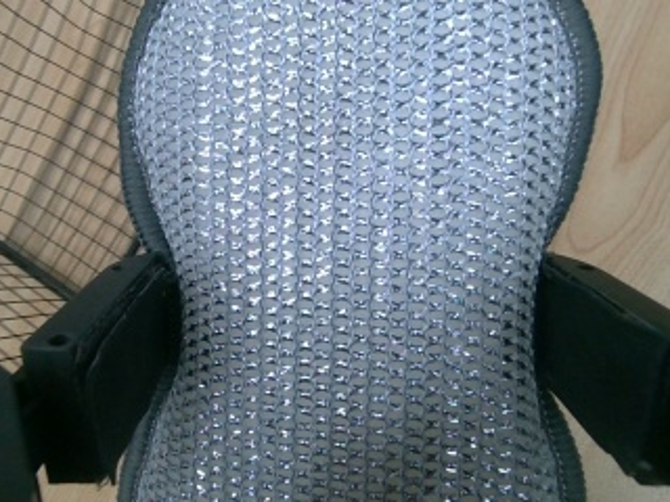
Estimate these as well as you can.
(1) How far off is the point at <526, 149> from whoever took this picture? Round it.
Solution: Roughly 0.08 m from the viewpoint.
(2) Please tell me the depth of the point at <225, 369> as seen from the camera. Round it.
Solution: About 0.08 m.
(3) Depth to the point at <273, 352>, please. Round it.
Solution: Estimated at 0.08 m.
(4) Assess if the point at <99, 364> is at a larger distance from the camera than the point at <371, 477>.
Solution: no
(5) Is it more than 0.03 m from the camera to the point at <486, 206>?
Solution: yes
